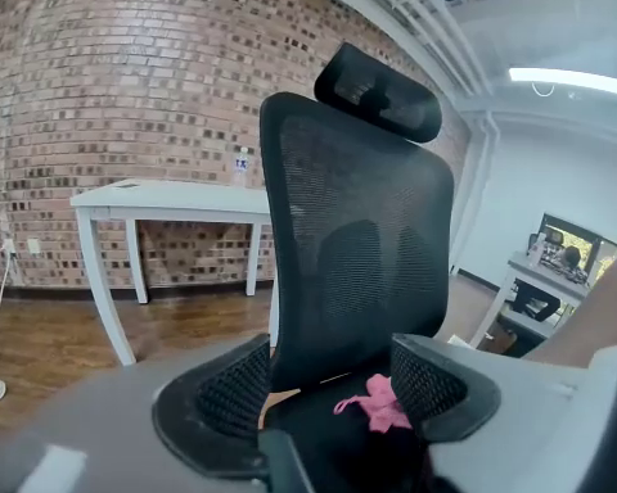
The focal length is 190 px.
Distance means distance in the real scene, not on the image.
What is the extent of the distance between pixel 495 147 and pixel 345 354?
3302 mm

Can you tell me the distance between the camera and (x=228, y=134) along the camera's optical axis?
96.8 centimetres

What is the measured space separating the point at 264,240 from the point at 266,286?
362mm

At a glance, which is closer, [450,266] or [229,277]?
[229,277]

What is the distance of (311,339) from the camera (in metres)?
0.293

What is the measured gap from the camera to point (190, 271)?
1.142 metres

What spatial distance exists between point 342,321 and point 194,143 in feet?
3.708

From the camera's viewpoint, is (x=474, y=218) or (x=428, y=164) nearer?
(x=428, y=164)

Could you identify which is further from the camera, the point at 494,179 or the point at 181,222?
the point at 494,179

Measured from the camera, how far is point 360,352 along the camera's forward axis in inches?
13.61

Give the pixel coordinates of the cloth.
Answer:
(381, 405)

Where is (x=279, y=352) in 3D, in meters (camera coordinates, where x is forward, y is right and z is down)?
(0.267, -0.045, 0.156)

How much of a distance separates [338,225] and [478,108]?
9.549ft

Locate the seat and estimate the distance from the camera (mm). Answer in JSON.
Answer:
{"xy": [320, 417], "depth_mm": 281}

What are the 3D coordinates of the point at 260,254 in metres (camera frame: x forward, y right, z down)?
(1.318, -0.330, 0.057)

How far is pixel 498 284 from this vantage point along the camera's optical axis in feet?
6.314

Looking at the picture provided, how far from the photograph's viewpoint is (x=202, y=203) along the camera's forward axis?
0.607m

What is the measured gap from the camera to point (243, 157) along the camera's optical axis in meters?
0.915

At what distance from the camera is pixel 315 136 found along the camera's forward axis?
0.987 ft
